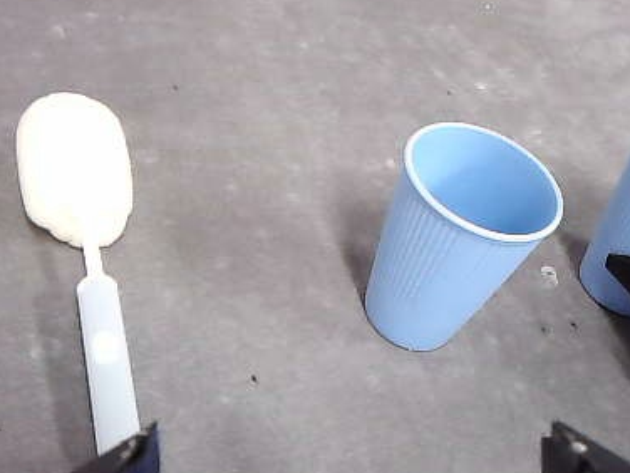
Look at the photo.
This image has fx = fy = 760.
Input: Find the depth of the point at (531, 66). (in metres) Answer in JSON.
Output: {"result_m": 0.69}
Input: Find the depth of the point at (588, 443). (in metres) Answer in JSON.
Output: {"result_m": 0.12}
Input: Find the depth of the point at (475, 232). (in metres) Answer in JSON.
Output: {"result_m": 0.34}
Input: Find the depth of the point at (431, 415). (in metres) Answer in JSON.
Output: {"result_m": 0.39}
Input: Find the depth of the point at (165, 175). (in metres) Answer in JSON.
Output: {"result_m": 0.47}
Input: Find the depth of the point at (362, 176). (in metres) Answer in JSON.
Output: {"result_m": 0.52}
